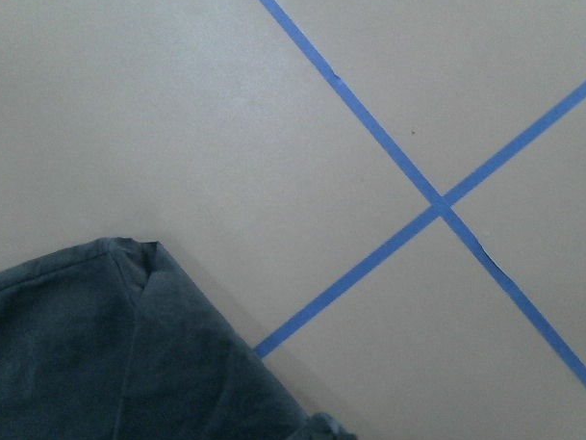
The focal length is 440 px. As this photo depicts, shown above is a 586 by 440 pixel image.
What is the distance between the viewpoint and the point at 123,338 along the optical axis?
318 mm

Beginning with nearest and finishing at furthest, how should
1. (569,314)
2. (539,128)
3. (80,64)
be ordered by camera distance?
(569,314)
(539,128)
(80,64)

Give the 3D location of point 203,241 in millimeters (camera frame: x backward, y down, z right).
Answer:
(-340, 16, -68)

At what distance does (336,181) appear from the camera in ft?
1.13

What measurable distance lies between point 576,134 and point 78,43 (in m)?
0.41

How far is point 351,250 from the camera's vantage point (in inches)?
13.14

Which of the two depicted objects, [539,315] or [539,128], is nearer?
[539,315]

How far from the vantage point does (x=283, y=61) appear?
1.190 feet

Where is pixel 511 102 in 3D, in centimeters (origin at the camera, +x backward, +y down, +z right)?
(-34.8, -9.2, 17.1)

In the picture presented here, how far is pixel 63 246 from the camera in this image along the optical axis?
1.128 feet

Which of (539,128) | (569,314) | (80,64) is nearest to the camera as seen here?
(569,314)

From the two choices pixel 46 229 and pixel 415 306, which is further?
pixel 46 229

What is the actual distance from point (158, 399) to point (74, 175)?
7.23 inches

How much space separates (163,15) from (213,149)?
127 millimetres

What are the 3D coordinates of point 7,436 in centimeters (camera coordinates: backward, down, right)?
(-31.8, 15.5, -20.5)

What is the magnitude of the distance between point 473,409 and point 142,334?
0.24 meters

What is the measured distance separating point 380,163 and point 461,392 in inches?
6.93

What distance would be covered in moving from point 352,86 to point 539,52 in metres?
0.15

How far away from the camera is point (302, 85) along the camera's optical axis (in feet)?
1.18

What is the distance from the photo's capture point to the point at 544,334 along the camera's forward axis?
318mm

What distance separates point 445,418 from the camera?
311mm

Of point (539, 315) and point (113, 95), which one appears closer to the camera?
point (539, 315)

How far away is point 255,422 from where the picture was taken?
300 mm
